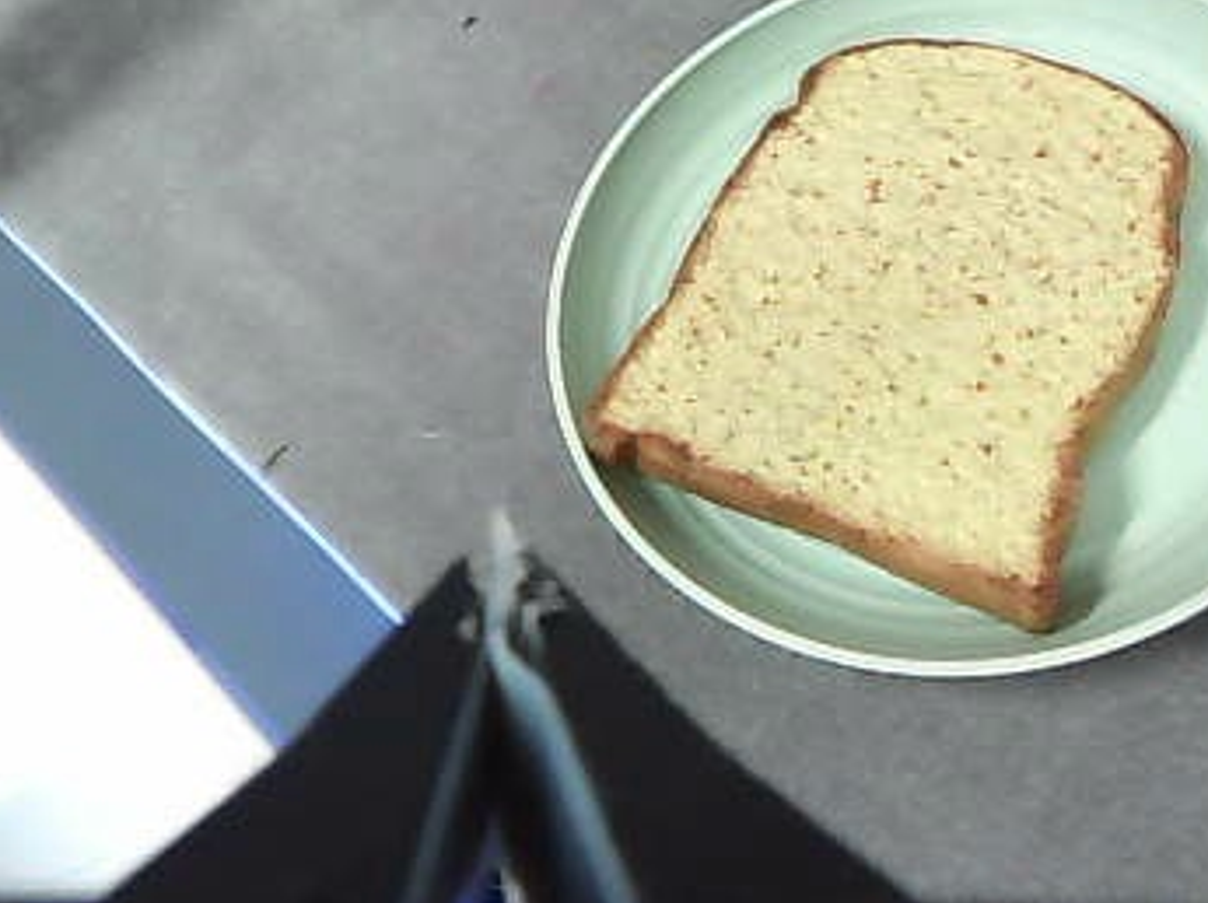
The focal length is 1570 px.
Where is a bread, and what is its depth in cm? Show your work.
Position in the image: (912, 313)
Edges: (711, 214), (1131, 380)
Size in the image = √((1131 - 711)² + (380 - 214)²) = 452 px
Actual size ≈ 11.0 cm
Depth = focal length · actual size / size in the image = 1570 · 11.0 / 452 = 38.2 cm
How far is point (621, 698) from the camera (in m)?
0.103
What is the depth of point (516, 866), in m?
0.113
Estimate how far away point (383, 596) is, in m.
0.419
